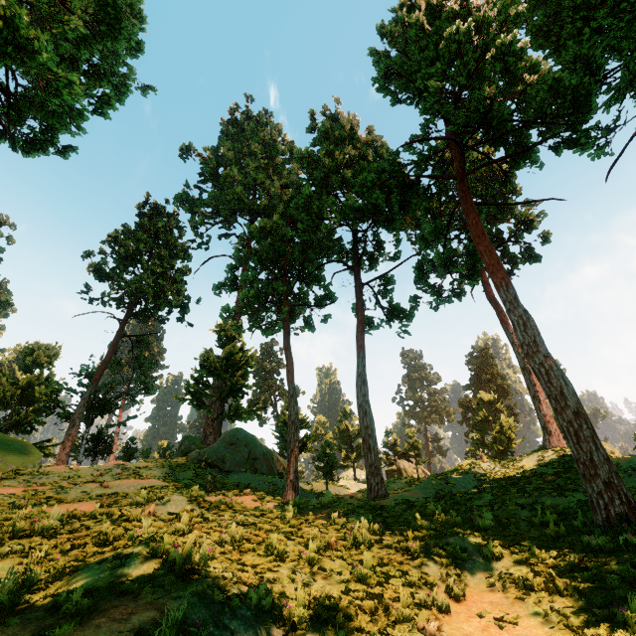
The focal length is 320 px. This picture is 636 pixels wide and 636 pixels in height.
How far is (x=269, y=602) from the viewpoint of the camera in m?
4.61

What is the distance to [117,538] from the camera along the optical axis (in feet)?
22.8

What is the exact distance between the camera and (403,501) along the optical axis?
12.7 meters

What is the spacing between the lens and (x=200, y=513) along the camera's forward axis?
9695 mm

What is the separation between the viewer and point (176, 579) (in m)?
5.12

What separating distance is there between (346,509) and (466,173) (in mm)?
15733

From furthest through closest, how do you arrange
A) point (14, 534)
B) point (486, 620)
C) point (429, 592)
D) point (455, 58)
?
point (455, 58)
point (14, 534)
point (429, 592)
point (486, 620)

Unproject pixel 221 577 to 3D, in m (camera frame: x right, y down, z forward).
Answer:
(-1.51, 4.04, 4.95)

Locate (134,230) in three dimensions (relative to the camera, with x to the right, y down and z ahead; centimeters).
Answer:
(-1957, -939, 3394)

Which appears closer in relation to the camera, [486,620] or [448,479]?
[486,620]

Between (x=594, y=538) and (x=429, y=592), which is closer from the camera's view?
(x=429, y=592)

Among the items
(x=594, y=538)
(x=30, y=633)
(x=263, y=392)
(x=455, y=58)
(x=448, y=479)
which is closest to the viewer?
(x=30, y=633)

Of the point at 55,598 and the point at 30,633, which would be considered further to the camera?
the point at 55,598

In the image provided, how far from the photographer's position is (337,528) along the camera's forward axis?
9.52 meters

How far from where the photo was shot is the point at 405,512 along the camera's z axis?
11320 mm

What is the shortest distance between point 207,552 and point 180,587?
104cm

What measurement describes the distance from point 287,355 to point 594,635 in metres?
15.5

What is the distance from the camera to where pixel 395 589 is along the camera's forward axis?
20.8 ft

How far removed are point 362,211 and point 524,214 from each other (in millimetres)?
12972

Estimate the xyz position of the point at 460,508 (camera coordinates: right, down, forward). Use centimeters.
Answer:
(532, 710, 1187)

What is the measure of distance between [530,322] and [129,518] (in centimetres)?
1340

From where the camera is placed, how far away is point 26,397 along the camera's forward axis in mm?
32656

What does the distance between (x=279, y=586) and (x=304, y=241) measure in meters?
22.2
